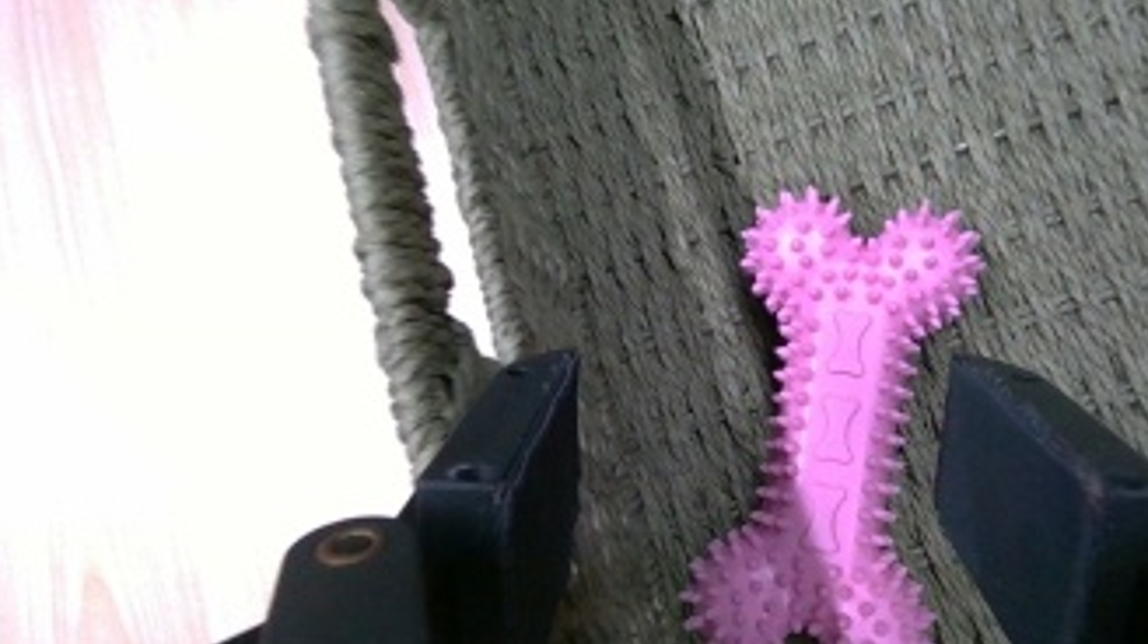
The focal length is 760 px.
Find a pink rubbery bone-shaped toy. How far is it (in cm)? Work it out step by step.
Location: (803, 572)
Edge pixels: (808, 626), (868, 239)
Span in the image = sqrt((868 - 808)**2 + (626 - 239)**2) = 392 px
Actual span ~ 9.2 cm
Depth = focal length * actual span / span in the image = 760 * 9.2 / 392 = 17.8 cm
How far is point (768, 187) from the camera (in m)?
0.22
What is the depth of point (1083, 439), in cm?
7.8
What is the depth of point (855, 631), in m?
0.17
